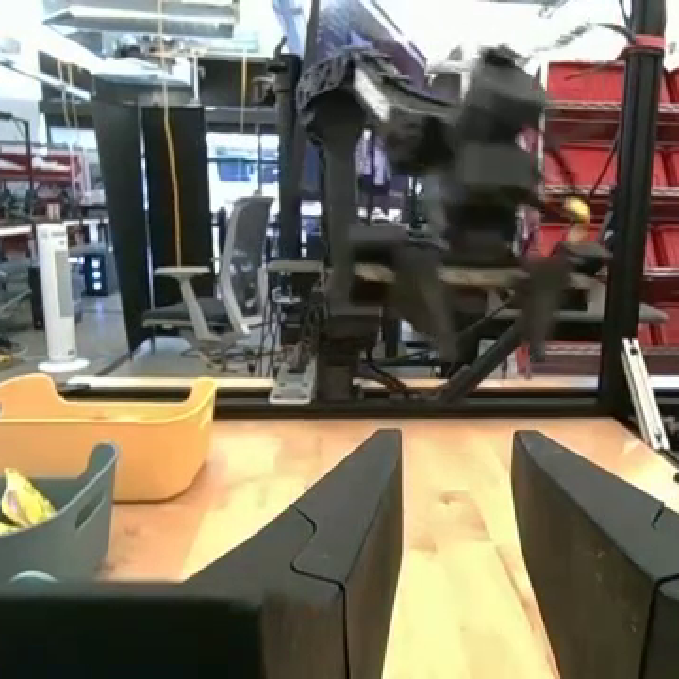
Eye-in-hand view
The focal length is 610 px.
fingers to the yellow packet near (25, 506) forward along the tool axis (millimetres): 250
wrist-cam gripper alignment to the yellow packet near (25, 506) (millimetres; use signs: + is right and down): (-274, 186)
